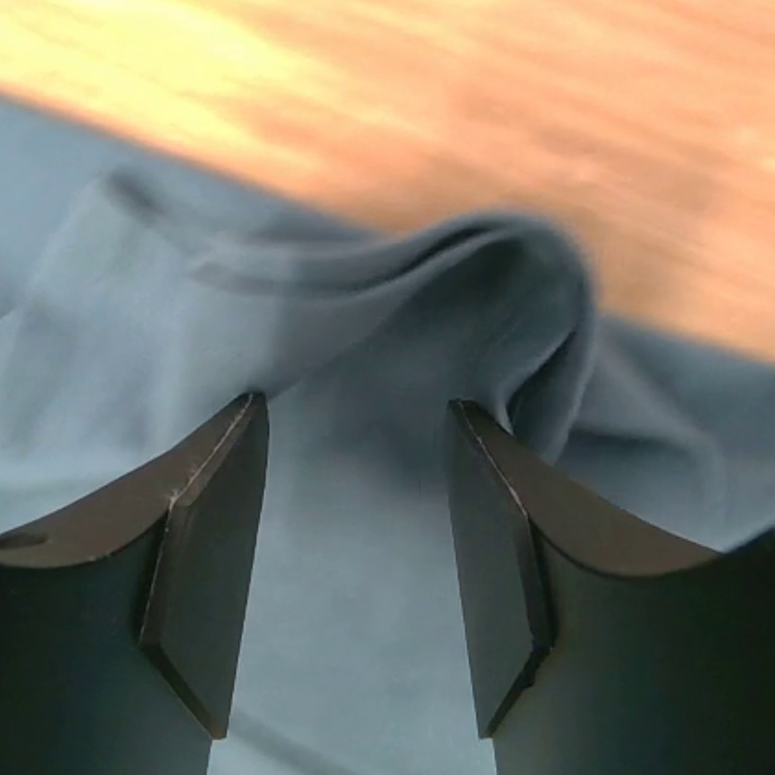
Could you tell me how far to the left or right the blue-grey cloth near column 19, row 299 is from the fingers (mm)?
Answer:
About 90 millimetres left, I think.
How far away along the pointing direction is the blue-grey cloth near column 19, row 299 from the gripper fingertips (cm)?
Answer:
4.8 centimetres.
